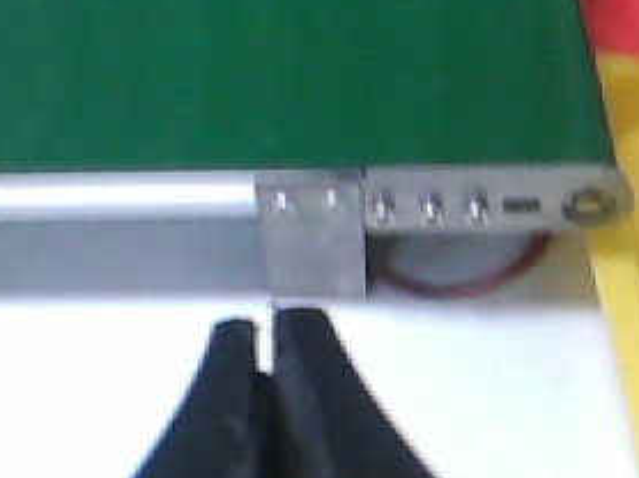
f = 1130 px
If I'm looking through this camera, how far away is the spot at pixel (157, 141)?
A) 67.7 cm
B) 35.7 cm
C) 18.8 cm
B
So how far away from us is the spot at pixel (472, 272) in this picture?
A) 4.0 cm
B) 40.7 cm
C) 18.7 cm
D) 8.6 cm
B
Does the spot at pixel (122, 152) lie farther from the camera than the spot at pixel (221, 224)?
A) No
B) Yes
A
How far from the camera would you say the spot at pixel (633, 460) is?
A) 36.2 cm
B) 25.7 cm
A
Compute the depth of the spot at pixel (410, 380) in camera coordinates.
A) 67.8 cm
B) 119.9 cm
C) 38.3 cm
C
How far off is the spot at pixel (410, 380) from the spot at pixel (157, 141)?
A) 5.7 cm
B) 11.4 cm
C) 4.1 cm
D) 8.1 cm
B
